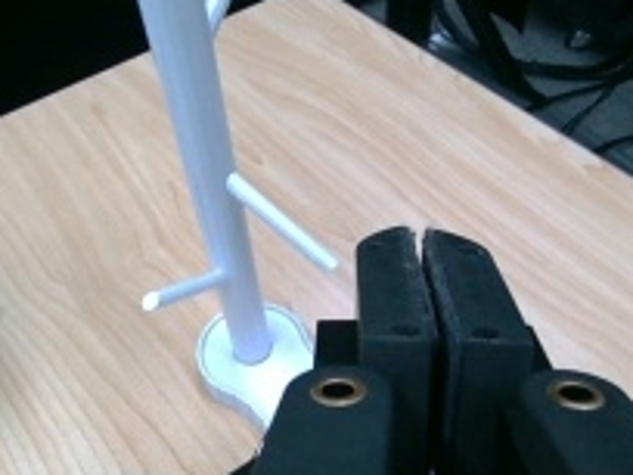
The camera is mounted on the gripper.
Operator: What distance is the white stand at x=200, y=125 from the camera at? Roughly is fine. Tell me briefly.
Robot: The range from the camera to the white stand at x=200, y=125 is 9 in.
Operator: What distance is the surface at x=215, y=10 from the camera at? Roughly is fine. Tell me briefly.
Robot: The range from the camera to the surface at x=215, y=10 is 9 in.
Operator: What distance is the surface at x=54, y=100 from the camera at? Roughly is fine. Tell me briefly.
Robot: The range from the camera to the surface at x=54, y=100 is 21 in.
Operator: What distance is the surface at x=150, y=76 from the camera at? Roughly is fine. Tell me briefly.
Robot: The range from the camera to the surface at x=150, y=76 is 22 in.
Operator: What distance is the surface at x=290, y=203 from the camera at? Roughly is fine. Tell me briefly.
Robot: The range from the camera to the surface at x=290, y=203 is 18 in.
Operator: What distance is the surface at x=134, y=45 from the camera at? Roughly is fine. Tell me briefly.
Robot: The range from the camera to the surface at x=134, y=45 is 51 in.
